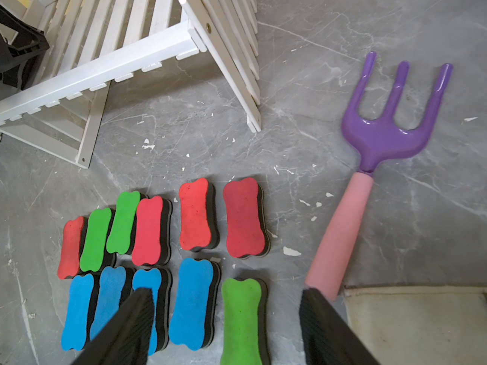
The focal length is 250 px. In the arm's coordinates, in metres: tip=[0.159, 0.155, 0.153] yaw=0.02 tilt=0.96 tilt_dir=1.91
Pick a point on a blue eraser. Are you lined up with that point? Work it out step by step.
Blue eraser: pixel (82, 283)
Spot straight below the gripper: (294, 292)
Offset right in the image ≈ -0.242 m
Offset up in the image ≈ 0.004 m
Image right, in the arm's axes = (cos(yaw), sin(yaw)) = (cos(0.02), sin(0.02)) = (1.000, 0.020)
Image up, in the arm's axes = (-sin(yaw), cos(yaw)) = (-0.020, 1.000)
Move = offset right × image right + offset up × image up = -0.242 × (1.000, 0.020) + 0.004 × (-0.020, 1.000) = (-0.242, -0.001) m
Goal = tip + move = (0.159, 0.155) + (-0.242, -0.001) = (-0.083, 0.154) m
Length of the move = √((-0.242)² + (-0.001)²) = 0.242 m
Lined up (within 0.02 m)? 0.242 ≥ 0.02, so no
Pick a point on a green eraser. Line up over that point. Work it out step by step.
Green eraser: pixel (245, 364)
Spot straight below the gripper: (294, 292)
Offset right in the image ≈ -0.040 m
Offset up in the image ≈ -0.048 m
Image right, in the arm's axes = (cos(yaw), sin(yaw)) = (cos(0.02), sin(0.02)) = (1.000, 0.020)
Image up, in the arm's axes = (-sin(yaw), cos(yaw)) = (-0.020, 1.000)
Move = offset right × image right + offset up × image up = -0.040 × (1.000, 0.020) + (-0.048) × (-0.020, 1.000) = (-0.039, -0.049) m
Goal = tip + move = (0.159, 0.155) + (-0.039, -0.049) = (0.120, 0.106) m
Length of the move = √((-0.039)² + (-0.049)²) = 0.063 m
Lined up already (within 0.02 m)? 0.063 ≥ 0.02, so no
